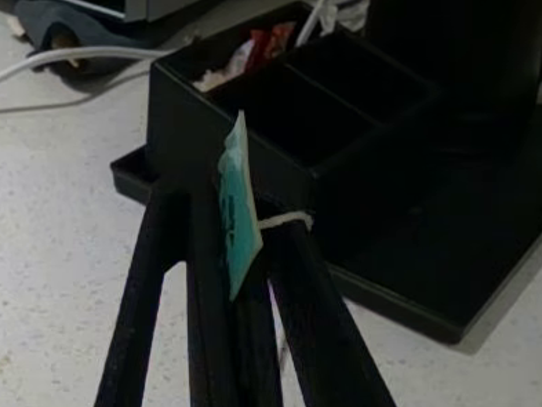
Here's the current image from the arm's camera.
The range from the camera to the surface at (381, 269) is 52.1 centimeters.
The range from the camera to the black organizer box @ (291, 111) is 55.8 centimeters.
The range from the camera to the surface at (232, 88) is 52.6 centimeters.
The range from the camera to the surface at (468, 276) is 52.5 centimeters.
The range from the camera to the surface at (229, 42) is 56.5 centimeters.
